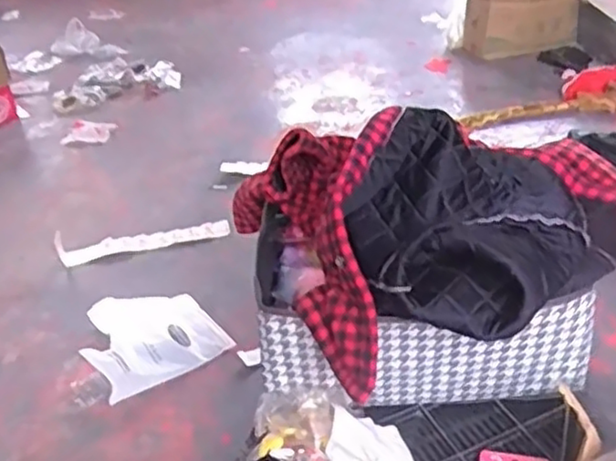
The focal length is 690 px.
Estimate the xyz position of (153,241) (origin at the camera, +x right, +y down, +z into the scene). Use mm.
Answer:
(-368, 27, 1650)

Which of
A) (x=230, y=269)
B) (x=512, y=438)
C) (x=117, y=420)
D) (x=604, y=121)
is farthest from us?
(x=604, y=121)

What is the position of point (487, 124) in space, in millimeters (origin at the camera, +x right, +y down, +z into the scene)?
(548, -324, 2082)

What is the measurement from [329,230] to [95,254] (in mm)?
1077

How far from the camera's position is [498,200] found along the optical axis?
0.811 metres

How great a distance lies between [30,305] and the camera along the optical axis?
149.4 cm

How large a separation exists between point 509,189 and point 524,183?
0.025m

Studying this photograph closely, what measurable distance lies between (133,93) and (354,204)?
6.281 feet

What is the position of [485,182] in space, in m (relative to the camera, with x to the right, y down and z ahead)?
(0.210, -0.056, 0.806)

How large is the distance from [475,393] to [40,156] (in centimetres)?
170.3

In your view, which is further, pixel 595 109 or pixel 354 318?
pixel 595 109

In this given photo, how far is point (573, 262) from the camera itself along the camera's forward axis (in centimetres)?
74.5

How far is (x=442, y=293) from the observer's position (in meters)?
0.710

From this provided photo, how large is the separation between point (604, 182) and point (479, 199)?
7.96 inches

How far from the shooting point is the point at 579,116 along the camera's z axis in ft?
6.792

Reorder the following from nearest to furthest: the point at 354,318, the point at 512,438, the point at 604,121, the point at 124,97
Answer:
the point at 354,318 < the point at 512,438 < the point at 604,121 < the point at 124,97

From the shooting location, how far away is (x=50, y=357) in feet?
4.451

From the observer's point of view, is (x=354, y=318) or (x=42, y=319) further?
(x=42, y=319)

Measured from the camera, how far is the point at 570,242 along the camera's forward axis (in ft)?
2.448

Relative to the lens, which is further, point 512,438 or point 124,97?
point 124,97

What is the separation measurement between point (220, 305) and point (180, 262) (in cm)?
16.1

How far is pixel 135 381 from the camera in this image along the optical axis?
121.2cm

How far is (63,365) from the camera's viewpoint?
1.335 m
